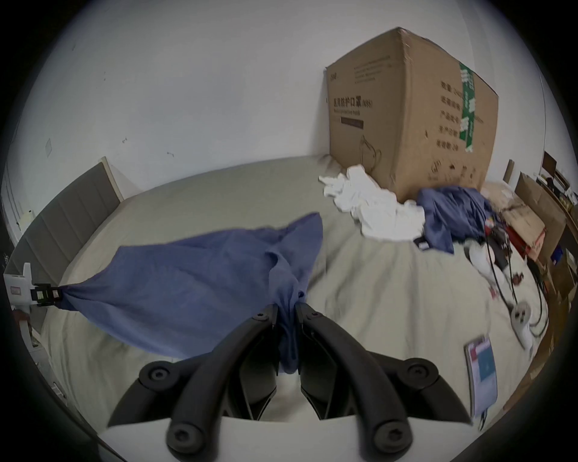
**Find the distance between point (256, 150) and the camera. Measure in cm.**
Looks like 85.9 cm.

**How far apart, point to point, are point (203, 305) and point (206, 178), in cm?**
That's roughly 72.2 cm.

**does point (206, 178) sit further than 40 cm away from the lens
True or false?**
True.

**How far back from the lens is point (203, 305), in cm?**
Close to 23.6 cm.

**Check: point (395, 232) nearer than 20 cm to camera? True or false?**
False.

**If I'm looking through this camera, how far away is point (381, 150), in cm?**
Somewhere near 39.6 cm.

